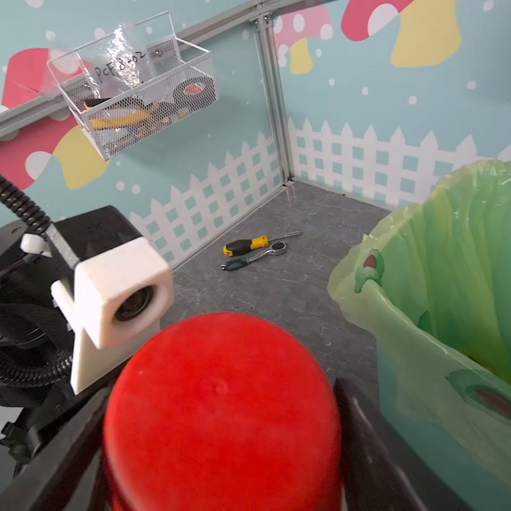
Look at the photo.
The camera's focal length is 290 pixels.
**Question:** Is the green bag near [487, 282] outside the sphere of radius 20 cm centered on the gripper fingertips?
**Answer:** yep

**Question:** To reach the red lid, which is stationary, would the green bag near [487, 282] move closer to the camera or farther from the camera?
**Answer:** closer

**Question:** In this image, would the red lid be right or left of the green bag near [487, 282]?
**Answer:** left

**Question:** To be placed on the red lid, does the green bag near [487, 282] have to go down or up in the frame?
**Answer:** down

